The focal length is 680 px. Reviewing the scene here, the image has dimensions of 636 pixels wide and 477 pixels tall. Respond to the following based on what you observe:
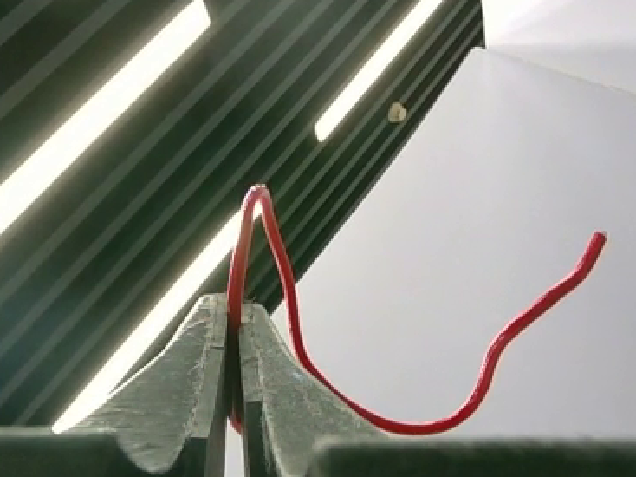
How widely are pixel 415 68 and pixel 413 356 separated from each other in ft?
9.341

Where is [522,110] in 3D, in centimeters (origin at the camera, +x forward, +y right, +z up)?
(88.1, 25.3, 16.1)

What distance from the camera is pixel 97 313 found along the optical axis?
2.260 meters

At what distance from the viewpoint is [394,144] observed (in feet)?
11.435

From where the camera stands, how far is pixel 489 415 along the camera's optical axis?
696 millimetres

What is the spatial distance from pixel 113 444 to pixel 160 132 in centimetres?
214.9

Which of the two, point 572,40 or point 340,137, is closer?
point 572,40

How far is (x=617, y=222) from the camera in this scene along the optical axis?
0.782m

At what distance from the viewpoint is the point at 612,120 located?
33.44 inches

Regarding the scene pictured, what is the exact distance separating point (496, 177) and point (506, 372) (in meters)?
0.242

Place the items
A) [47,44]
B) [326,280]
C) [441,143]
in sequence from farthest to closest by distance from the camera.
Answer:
[47,44] → [441,143] → [326,280]

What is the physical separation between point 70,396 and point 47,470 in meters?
2.445

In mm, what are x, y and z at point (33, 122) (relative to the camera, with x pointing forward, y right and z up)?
(1750, -763, 312)

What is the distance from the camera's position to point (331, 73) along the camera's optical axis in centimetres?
283.4

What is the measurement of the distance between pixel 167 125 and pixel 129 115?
5.20 inches

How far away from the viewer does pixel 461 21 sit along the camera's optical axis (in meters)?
3.612

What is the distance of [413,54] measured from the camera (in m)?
3.350

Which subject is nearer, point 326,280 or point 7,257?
point 326,280

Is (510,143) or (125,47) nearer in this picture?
(510,143)

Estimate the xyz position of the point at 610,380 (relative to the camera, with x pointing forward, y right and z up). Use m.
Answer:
(0.694, 0.283, -0.138)

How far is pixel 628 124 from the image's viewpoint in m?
0.843

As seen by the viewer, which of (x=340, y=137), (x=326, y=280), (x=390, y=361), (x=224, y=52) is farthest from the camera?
(x=340, y=137)

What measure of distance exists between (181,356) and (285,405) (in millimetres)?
25
